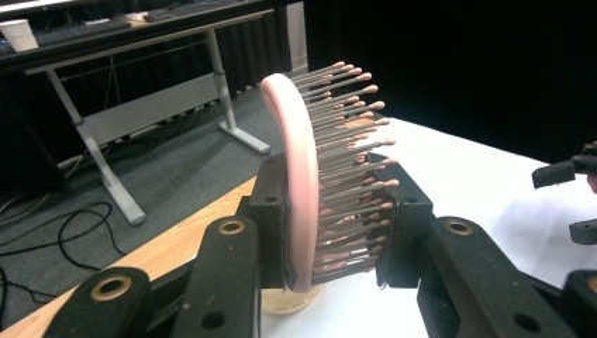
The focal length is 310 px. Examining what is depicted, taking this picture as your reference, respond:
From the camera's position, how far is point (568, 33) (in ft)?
2.42

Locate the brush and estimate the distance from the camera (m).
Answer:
[303, 154], 0.077 m

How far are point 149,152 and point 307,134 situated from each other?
2.03 metres

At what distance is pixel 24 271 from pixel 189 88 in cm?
109.4

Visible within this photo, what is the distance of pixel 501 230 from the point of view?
1.336 feet

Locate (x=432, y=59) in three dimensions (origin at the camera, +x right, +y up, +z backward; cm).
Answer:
(46.1, 37.6, -104.4)

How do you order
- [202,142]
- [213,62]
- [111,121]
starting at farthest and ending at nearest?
[202,142], [213,62], [111,121]

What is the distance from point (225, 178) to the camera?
1626mm

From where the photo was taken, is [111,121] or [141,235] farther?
[111,121]

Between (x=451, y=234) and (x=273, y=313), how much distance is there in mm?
302

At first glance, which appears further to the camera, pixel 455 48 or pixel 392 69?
pixel 392 69

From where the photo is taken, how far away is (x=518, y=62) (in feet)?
2.75

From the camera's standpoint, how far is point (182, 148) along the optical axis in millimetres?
1894

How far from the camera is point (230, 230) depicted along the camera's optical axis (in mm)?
74

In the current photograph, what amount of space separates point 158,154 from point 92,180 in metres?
0.37

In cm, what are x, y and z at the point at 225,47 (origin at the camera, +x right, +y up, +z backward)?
(-52.4, 88.3, -220.1)

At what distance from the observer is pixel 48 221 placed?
1.43m

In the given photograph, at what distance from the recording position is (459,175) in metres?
0.51
